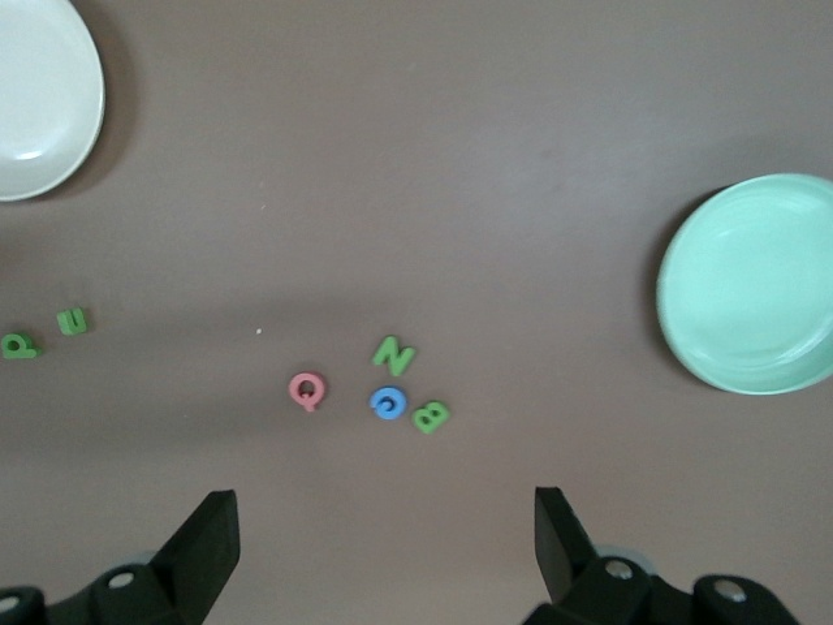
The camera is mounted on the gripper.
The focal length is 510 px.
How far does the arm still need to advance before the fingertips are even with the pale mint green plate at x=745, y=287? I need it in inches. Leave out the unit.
12.2
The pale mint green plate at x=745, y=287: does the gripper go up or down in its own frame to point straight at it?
up
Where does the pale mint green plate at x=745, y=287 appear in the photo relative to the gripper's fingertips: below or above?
above
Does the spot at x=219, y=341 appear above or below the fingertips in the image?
above
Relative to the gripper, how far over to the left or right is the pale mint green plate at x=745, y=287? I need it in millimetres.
right 319
